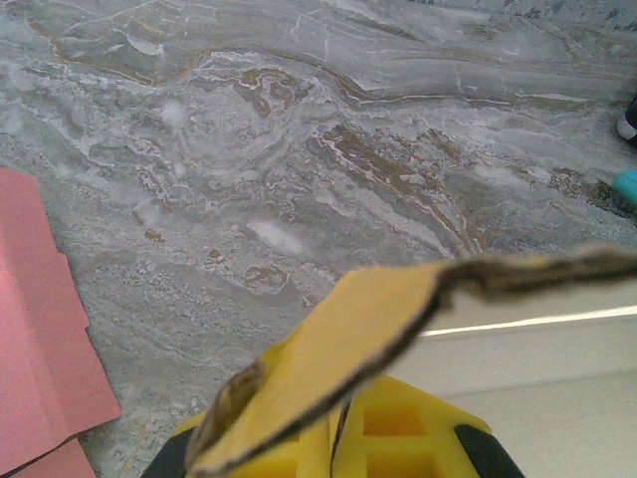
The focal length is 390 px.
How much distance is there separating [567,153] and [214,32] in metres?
0.278

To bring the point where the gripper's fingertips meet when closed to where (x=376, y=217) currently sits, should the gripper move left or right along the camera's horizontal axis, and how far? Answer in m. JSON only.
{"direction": "right", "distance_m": 0.030}

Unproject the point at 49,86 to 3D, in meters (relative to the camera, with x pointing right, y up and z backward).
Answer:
(-0.174, 0.098, -0.246)

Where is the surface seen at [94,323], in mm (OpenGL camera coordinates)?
(-106, -39, -179)

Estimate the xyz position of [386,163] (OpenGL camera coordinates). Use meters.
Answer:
(0.041, 0.049, -0.252)

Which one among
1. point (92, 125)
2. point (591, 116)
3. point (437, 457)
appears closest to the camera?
point (437, 457)

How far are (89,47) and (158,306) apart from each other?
20.2 centimetres

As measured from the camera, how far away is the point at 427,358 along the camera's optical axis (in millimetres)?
184

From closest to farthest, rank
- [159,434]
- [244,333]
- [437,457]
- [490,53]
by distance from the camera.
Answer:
[437,457]
[159,434]
[244,333]
[490,53]

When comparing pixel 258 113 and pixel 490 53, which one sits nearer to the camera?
pixel 258 113

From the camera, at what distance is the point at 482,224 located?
0.239 meters

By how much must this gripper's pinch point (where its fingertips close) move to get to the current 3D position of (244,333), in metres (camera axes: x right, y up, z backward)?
(-0.039, -0.010, -0.094)

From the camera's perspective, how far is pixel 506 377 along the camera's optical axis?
7.46 inches

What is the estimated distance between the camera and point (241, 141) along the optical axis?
245mm

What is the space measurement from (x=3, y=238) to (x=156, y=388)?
89 mm

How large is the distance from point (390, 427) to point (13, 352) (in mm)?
148

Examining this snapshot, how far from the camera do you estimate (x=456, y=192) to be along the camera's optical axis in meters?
0.249

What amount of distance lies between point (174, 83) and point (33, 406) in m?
0.207

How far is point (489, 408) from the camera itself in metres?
0.183

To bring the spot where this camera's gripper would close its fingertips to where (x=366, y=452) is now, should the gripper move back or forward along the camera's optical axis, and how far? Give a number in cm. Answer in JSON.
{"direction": "back", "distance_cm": 3.6}

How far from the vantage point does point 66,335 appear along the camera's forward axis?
6.38 inches

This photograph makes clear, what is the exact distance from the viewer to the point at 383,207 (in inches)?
9.25

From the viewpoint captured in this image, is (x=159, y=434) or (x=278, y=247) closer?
(x=159, y=434)

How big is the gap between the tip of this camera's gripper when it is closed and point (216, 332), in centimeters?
10.6

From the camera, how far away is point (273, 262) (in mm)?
207

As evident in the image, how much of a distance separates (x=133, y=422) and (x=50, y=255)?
85 millimetres

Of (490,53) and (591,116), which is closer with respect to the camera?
(591,116)
